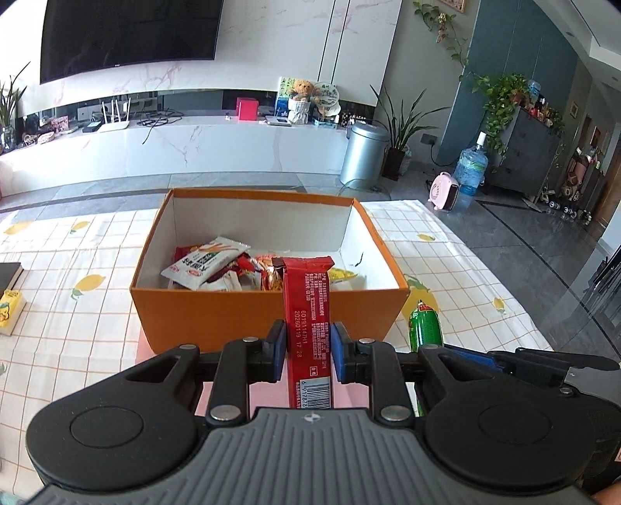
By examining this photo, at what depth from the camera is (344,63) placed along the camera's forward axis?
5.403 ft

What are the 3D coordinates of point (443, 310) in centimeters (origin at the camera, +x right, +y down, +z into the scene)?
(22.6, 8.7, 45.9)

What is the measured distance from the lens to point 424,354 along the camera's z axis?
0.093 m

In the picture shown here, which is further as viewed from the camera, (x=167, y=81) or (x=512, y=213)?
(x=512, y=213)

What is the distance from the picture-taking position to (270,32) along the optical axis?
1.375 m

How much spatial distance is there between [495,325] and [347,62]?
1900 mm

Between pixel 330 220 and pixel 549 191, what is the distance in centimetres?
408.1

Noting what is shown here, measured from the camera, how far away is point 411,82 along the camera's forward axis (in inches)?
73.41

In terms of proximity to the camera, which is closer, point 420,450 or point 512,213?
point 420,450

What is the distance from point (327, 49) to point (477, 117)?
62.84 inches

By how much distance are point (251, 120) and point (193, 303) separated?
1.680 metres

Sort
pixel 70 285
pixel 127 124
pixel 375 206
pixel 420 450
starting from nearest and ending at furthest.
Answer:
pixel 420 450
pixel 70 285
pixel 375 206
pixel 127 124

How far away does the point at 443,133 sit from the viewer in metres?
2.248

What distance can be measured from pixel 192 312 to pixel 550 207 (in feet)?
14.661

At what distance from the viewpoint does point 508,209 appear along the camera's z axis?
7.580 feet

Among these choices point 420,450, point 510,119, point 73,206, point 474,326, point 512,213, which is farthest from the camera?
point 512,213

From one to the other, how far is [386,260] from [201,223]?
0.937ft

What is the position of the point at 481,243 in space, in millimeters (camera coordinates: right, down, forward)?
(1063, -100, 1593)

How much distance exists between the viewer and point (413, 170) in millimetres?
2385

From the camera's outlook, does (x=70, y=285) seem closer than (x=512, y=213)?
Yes

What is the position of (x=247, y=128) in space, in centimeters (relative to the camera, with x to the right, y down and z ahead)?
(-37.9, -77.2, 155.3)

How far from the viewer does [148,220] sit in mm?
504

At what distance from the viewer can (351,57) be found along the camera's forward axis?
5.331 ft
